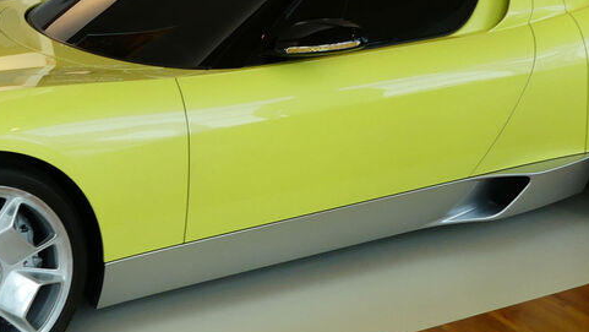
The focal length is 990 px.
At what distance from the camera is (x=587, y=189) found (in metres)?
3.83

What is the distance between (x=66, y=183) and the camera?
8.41ft

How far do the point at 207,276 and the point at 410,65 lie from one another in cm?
87

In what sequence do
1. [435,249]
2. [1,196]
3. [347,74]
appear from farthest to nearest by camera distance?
[435,249]
[347,74]
[1,196]

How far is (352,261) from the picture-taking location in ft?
11.0

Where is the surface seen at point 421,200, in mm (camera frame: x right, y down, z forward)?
(395, 105, 3170)

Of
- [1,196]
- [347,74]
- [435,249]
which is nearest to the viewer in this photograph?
[1,196]

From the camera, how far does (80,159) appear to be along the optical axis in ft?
8.20

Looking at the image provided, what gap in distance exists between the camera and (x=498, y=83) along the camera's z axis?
10.3ft

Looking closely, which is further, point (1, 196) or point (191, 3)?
point (191, 3)

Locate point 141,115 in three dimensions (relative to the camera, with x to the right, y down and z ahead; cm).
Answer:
(-40, -13, 258)

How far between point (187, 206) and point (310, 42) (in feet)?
1.83

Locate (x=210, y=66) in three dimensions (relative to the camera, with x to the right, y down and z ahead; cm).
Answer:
(-24, -28, 276)

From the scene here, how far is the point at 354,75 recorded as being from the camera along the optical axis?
2886 mm

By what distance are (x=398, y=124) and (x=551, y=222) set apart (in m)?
1.04

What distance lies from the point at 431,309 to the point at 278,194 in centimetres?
62

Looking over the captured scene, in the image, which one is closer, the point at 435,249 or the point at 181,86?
the point at 181,86

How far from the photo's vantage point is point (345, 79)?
2.87 meters

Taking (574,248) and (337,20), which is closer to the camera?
(337,20)

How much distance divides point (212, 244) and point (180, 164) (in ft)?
0.98

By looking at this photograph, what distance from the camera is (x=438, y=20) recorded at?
124 inches

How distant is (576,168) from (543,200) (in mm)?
153

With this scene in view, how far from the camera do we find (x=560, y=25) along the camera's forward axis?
331 cm
